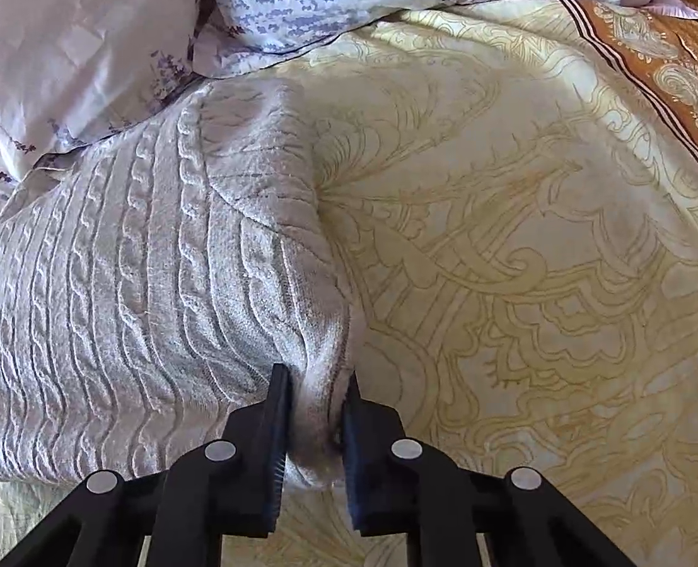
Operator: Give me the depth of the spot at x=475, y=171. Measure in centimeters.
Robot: 17 centimeters
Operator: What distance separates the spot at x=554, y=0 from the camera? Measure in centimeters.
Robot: 20 centimeters
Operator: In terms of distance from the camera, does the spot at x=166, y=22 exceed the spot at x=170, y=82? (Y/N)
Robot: N
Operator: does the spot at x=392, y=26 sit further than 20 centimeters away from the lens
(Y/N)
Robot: Y
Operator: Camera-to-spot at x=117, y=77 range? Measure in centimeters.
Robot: 22 centimeters
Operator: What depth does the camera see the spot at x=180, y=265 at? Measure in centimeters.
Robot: 13 centimeters
